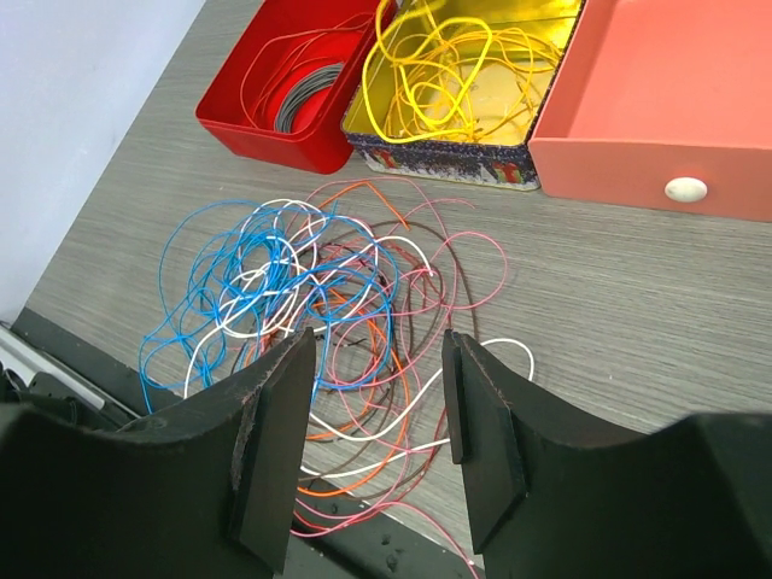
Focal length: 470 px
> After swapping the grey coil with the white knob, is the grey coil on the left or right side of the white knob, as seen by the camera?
right
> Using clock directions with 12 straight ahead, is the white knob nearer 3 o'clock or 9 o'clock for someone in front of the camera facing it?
9 o'clock
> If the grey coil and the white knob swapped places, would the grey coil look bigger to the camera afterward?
yes
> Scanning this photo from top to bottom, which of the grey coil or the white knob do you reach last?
the white knob
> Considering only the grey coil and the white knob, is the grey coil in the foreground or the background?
the background
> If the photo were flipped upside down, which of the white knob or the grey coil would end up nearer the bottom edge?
the grey coil
